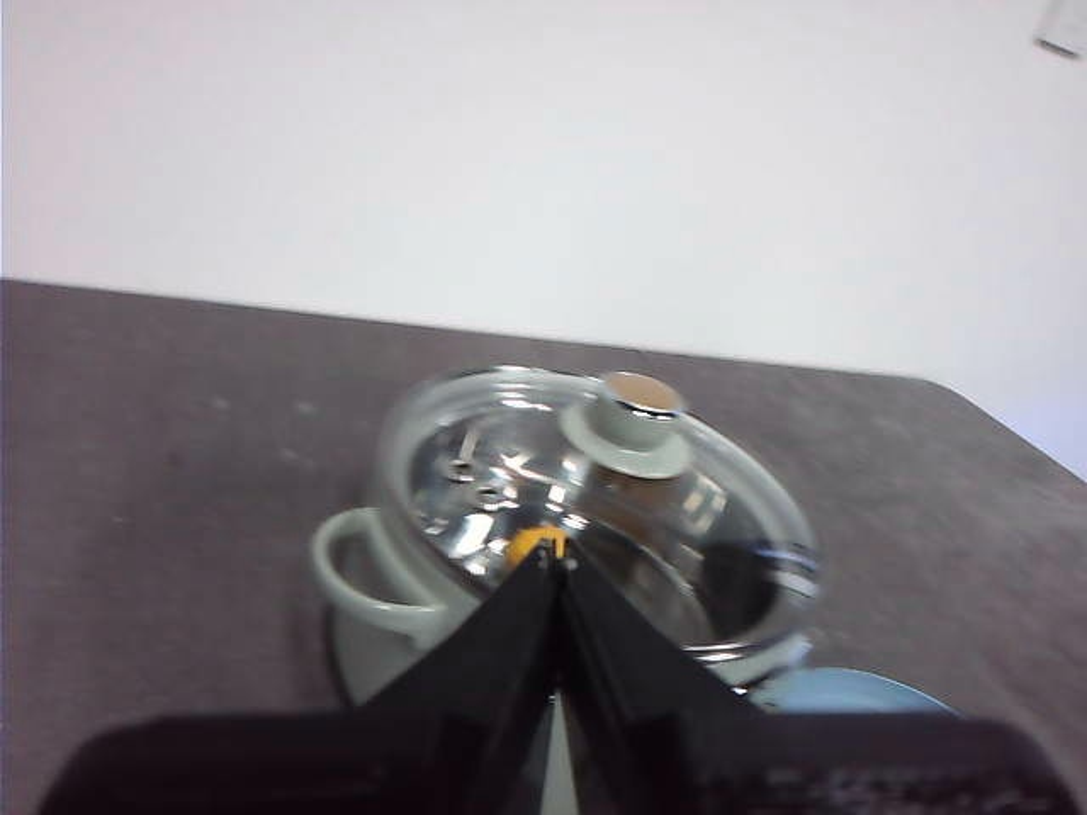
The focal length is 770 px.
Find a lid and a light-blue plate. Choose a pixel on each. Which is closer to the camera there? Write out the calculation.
Lid: pixel (500, 457), depth ≈ 45.2 cm
Light-blue plate: pixel (809, 688), depth ≈ 50.1 cm
Depths: 45.2 < 50.1
Closer to the camera: lid
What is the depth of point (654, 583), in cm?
49.4
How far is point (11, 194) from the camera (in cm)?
65.8
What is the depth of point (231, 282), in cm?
77.5
